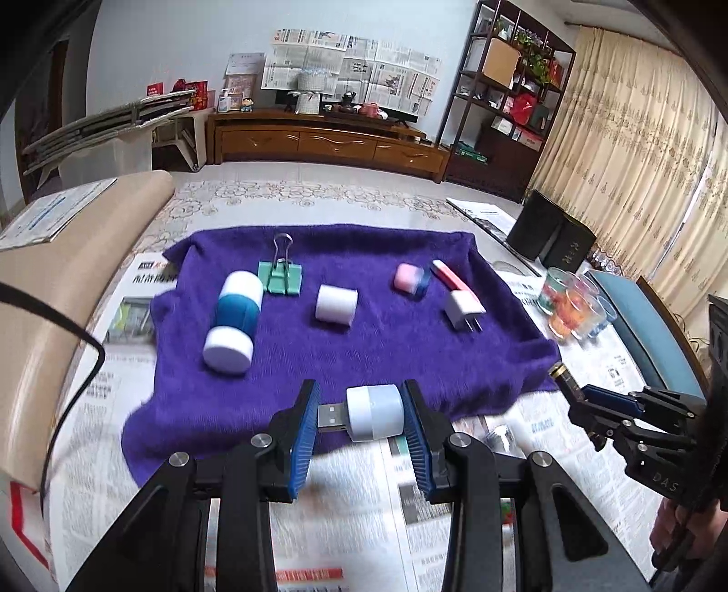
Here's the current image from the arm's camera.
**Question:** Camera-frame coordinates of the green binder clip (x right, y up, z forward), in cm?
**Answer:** (-7.0, 3.7, 24.3)

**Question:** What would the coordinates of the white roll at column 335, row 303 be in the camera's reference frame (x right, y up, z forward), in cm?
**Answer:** (-1.9, 1.1, 21.9)

